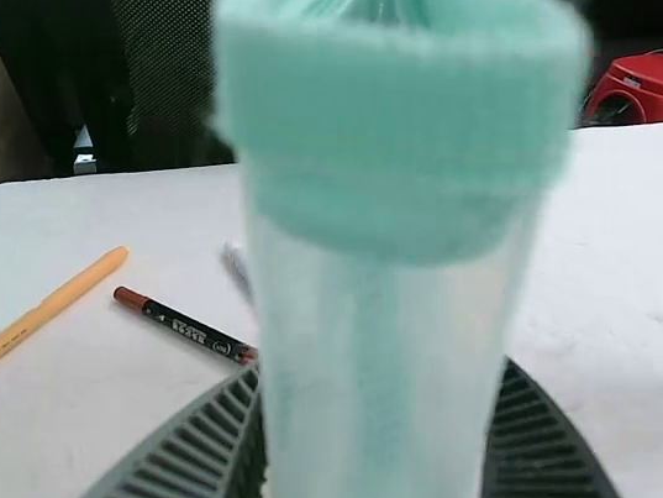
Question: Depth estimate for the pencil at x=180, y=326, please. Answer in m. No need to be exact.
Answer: Somewhere near 0.30 m.

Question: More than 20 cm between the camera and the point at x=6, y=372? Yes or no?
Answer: yes

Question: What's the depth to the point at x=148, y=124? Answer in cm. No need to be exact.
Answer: Estimated at 64 cm.

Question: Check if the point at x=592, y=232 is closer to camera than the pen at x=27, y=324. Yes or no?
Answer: no

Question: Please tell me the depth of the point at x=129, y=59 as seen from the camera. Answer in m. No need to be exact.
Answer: Close to 0.59 m.

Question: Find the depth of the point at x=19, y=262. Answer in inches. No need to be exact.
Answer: I'd say 14 in.

